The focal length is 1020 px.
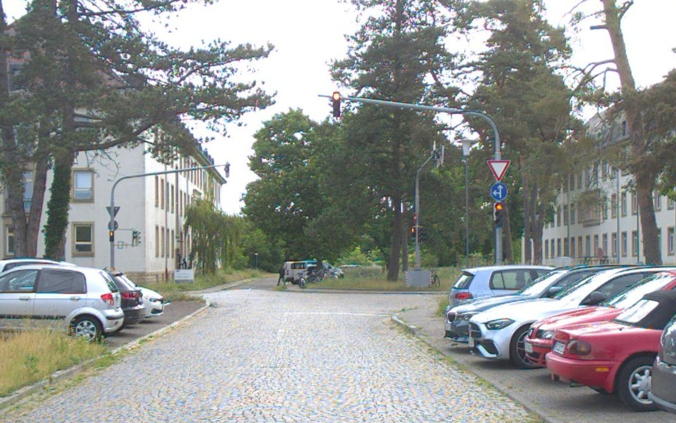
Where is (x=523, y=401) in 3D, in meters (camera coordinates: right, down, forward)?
(2.19, 2.14, 11.87)

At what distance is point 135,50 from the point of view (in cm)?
3821

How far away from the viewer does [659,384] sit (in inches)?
364

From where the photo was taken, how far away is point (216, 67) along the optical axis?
4131 centimetres

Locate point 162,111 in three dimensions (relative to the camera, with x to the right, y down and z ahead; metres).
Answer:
(-6.55, -3.55, 38.20)

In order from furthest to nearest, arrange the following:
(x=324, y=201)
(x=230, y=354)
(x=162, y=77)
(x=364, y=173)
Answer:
(x=324, y=201)
(x=364, y=173)
(x=162, y=77)
(x=230, y=354)

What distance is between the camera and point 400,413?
10.6 meters

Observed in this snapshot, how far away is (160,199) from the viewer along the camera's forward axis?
75.9 meters

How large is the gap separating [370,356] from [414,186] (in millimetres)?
43893

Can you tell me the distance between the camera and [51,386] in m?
13.7

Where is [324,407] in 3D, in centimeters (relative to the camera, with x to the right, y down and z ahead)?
(-15, 199, 1074)

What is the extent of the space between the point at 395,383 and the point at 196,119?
1005 inches

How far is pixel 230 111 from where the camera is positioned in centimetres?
4168

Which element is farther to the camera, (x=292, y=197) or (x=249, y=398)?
(x=292, y=197)

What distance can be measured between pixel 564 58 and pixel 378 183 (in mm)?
22643

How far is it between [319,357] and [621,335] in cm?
677

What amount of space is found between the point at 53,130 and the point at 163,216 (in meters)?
41.3

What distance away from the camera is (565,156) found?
39330 millimetres

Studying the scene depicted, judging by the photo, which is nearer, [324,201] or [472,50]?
[472,50]

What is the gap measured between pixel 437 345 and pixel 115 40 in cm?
2359

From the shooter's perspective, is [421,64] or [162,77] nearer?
[162,77]

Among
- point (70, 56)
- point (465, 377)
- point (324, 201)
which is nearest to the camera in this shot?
point (465, 377)

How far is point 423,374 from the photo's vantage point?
14653 millimetres
